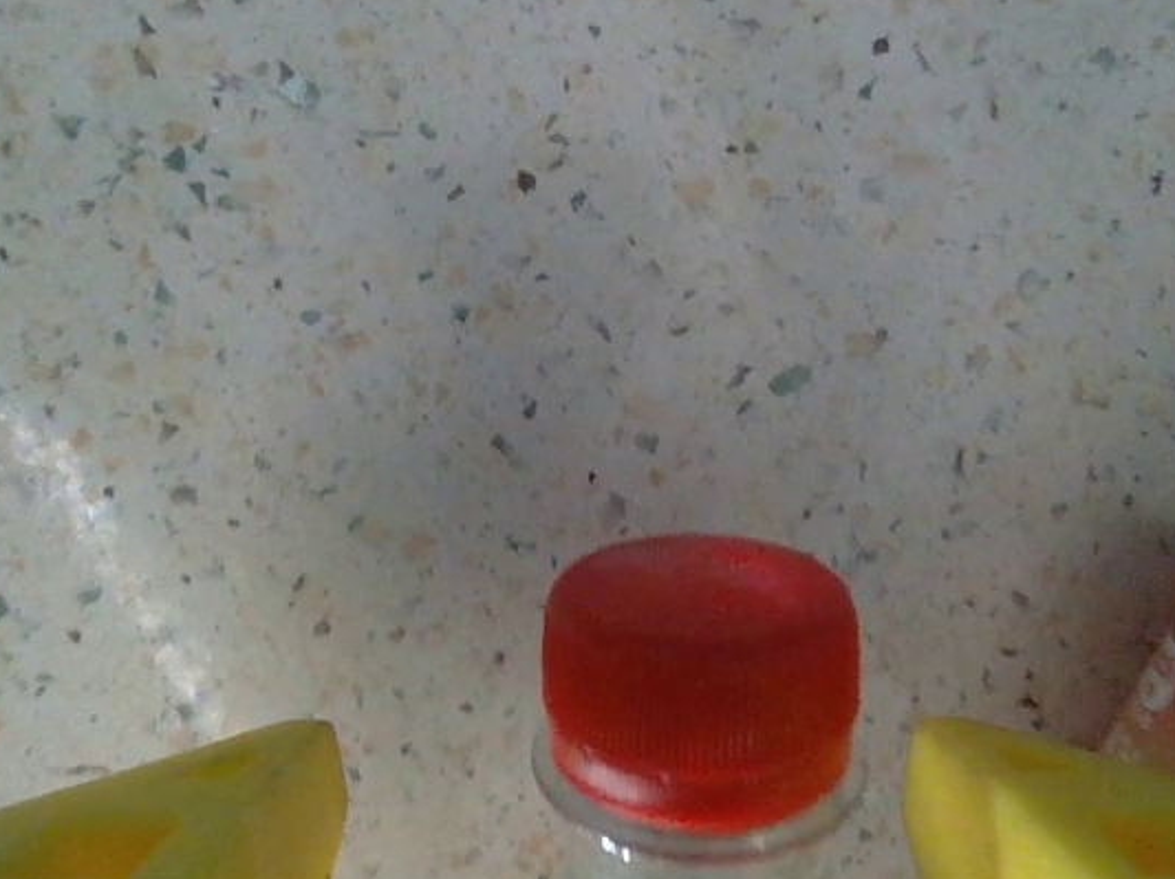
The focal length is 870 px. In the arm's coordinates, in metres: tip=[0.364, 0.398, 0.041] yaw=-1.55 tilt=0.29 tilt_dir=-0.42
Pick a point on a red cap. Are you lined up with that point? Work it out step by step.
Red cap: pixel (702, 653)
Where the gripper would land: (622, 760)
Gap right in the picture ≈ 0.005 m
Gap up in the picture ≈ 0.021 m
Picture right, in the arm's axes = (cos(yaw), sin(yaw)) = (cos(-1.55), sin(-1.55)) = (0.021, -1.000)
Picture up, in the arm's axes = (-sin(yaw), cos(yaw)) = (1.000, 0.021)
Move = gap right * picture right + gap up * picture up = 0.005 * (0.021, -1.000) + 0.021 * (1.000, 0.021) = (0.021, -0.005) m
Goal = tip + move = (0.364, 0.398) + (0.021, -0.005) = (0.385, 0.393) m
Distance to move = sqrt(0.021^2 + (-0.005)^2) = 0.022 m
Lined up (within 0.02 m)? 0.022 >= 0.02, so no
